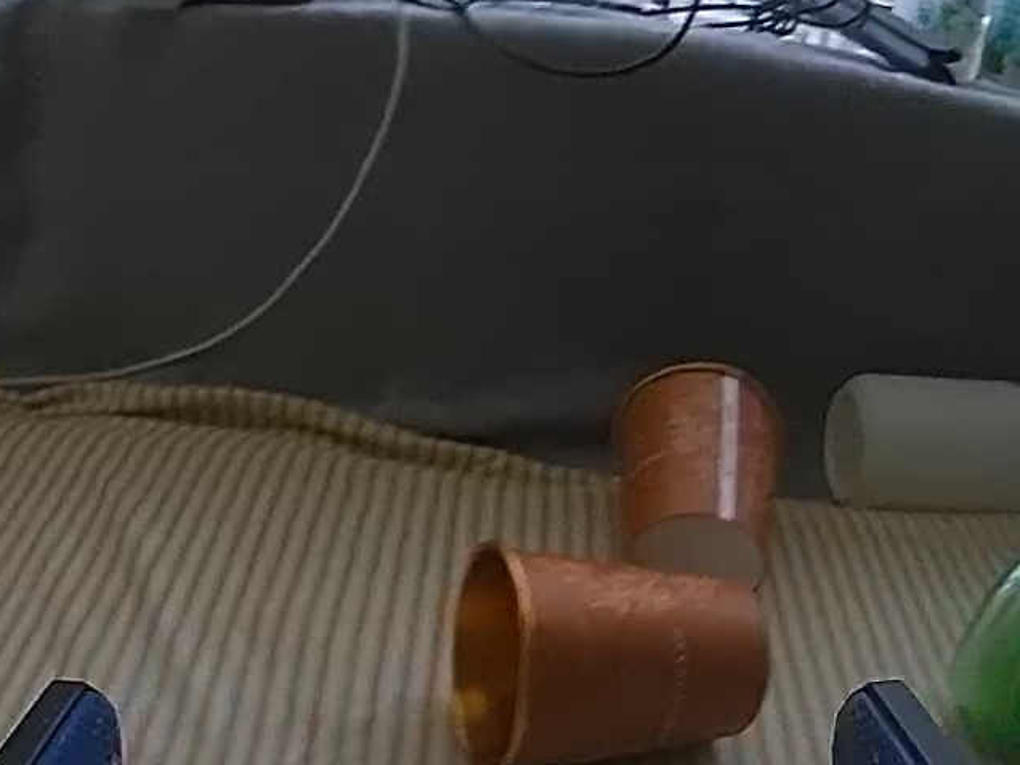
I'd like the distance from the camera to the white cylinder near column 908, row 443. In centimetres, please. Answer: 45.0 cm or so.
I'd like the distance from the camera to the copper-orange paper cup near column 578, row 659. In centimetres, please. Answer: 26.5 cm or so.
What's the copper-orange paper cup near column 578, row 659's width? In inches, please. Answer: It's about 2.3 in across.
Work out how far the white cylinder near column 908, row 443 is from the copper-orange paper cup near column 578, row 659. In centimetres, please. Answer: Approximately 26.6 cm.
